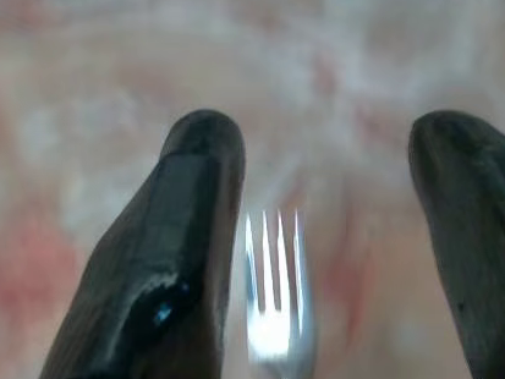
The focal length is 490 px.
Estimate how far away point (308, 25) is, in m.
0.35
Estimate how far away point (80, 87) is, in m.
0.29
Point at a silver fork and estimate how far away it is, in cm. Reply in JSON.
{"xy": [274, 319], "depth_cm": 17.0}
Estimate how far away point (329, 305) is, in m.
0.18
